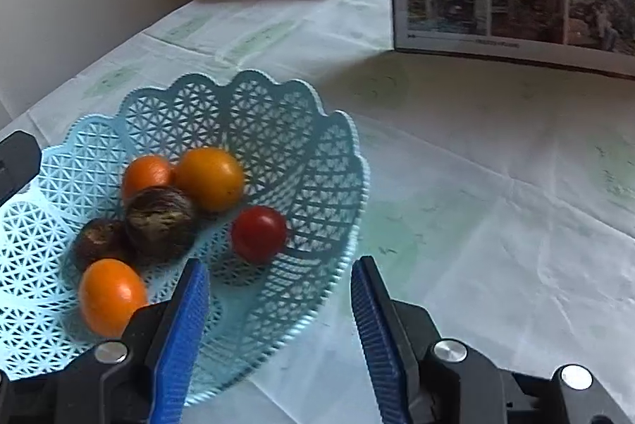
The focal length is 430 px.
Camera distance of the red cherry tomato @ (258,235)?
Roughly 21.1 centimeters

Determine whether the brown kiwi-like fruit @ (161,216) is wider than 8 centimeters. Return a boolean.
False

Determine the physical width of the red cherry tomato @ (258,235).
Roughly 2.8 centimeters

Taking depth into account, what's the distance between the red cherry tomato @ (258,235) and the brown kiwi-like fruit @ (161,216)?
Roughly 5.3 centimeters

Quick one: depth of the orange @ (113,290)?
Roughly 19.3 centimeters

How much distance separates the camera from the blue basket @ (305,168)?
Roughly 23.8 centimeters

